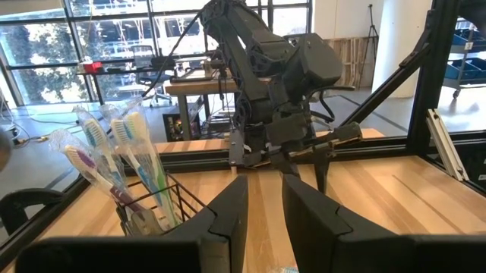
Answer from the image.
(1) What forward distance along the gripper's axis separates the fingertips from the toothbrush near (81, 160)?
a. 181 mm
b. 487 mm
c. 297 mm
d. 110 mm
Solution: d
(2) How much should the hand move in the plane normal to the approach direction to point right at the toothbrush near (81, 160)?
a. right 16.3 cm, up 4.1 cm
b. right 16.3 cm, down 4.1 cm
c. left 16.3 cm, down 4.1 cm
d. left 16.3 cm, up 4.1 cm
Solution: c
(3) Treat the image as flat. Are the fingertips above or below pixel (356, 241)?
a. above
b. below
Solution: a
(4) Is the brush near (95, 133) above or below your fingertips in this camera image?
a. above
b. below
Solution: a
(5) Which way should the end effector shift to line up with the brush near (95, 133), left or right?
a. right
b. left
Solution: b
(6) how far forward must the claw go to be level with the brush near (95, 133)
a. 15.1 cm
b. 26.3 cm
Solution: a
